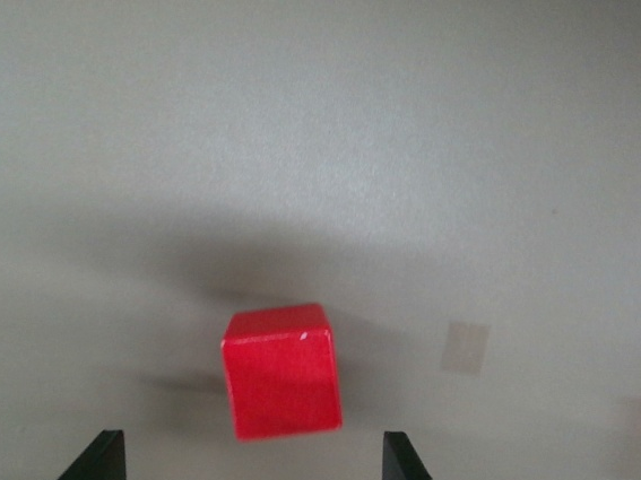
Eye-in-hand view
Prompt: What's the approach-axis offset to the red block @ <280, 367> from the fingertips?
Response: 35 millimetres

